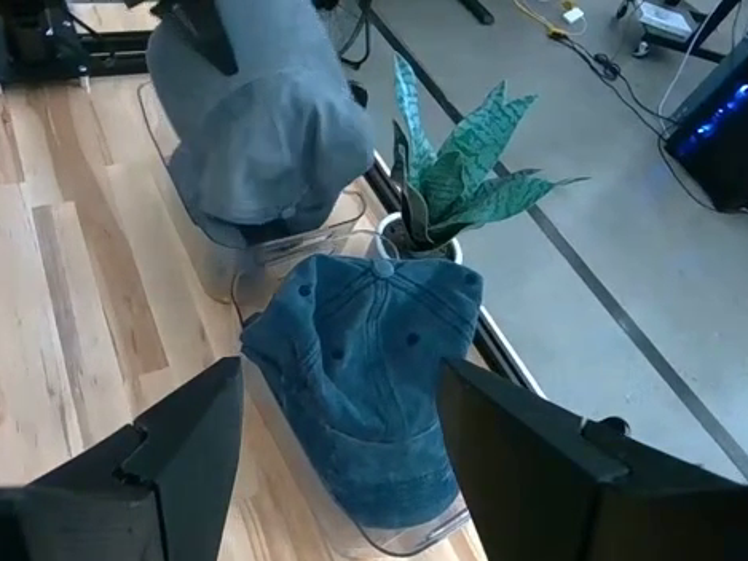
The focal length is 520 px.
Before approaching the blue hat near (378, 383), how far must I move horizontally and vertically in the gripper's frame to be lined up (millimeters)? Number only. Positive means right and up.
[51, -158]
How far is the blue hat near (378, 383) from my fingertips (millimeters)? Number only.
307
